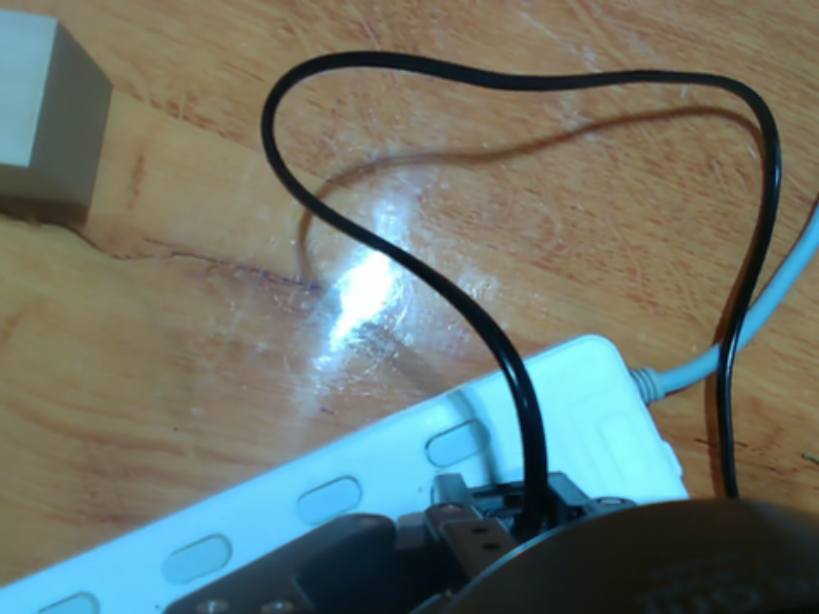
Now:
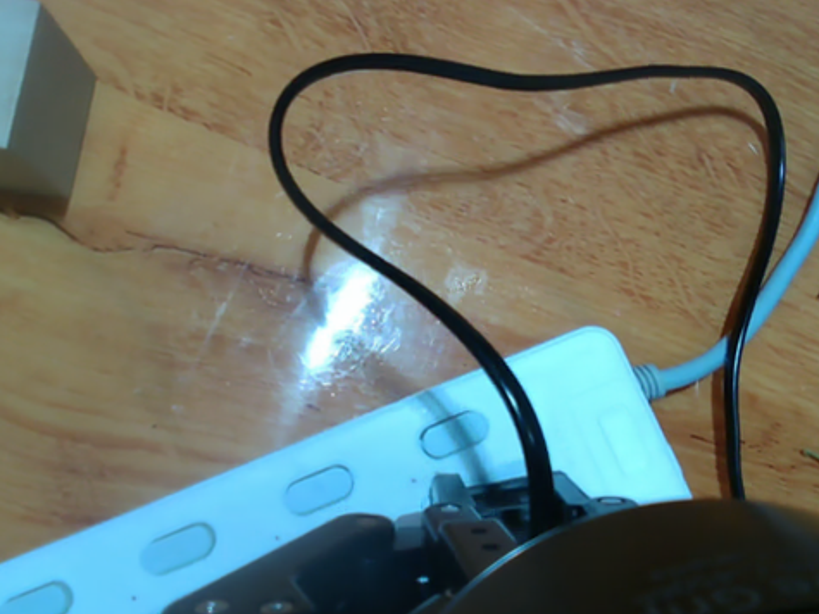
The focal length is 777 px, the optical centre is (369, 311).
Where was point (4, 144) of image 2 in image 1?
[26, 162]
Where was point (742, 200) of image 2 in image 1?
[750, 206]
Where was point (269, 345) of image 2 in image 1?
[285, 351]
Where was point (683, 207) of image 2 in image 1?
[691, 214]
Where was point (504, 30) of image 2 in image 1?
[515, 35]
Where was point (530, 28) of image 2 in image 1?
[541, 33]
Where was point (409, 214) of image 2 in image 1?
[420, 221]
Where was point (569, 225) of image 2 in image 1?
[578, 231]
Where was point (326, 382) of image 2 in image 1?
[340, 386]
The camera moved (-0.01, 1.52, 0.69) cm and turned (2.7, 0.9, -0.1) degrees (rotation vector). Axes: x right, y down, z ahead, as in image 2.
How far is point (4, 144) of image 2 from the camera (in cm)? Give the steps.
Same point in image 1: (26, 162)
Lens distortion: small
With the camera's turn undone = (26, 162) rotated by (-2.7, -0.9, 0.1) degrees = (14, 198)
Parallax in y = 198 − 144 = 54 px
Pixels from centre = 198 − 311 = -113 px
Depth = (focal length × move down − pixels from centre × move ahead) / parallax = (777 × 1.52 − (-113) × 0.69) / 54 = (1181.04 − (-77.97)) / 54 = 1259.01 / 54 = 23.3 cm
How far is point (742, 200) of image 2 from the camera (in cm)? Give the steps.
Same point in image 1: (750, 206)
Lens distortion: small
With the camera's turn undone = (750, 206) rotated by (-2.7, -0.9, 0.1) degrees = (733, 244)
Parallax in y = 244 − 200 = 44 px
Pixels from centre = 244 − 311 = -67 px
Depth = (focal length × move down − pixels from centre × move ahead) / parallax = (777 × 1.52 − (-67) × 0.69) / 44 = (1181.04 − (-46.23)) / 44 = 1227.27 / 44 = 27.9 cm
